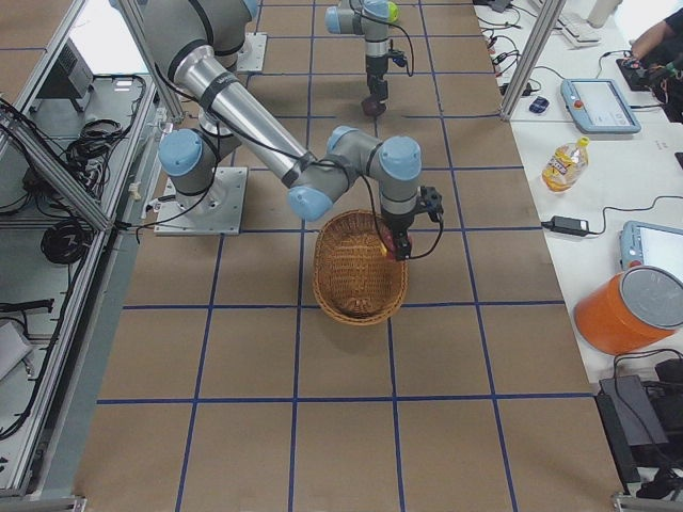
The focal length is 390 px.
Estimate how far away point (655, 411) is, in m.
0.908
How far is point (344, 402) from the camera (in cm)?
94.1
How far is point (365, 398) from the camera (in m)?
0.947
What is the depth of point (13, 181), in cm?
209.6
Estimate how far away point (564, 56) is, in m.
1.706
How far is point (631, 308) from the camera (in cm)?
91.9
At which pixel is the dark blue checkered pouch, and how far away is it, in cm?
(539, 105), 152.2 cm
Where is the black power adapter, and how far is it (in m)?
(576, 226), 1.248 m
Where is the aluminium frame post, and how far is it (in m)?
(524, 78), 1.262 m
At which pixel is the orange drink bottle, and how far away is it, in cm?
(568, 162), 124.6 cm
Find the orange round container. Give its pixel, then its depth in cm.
(634, 309), 91.5 cm
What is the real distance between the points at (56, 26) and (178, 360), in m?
1.604
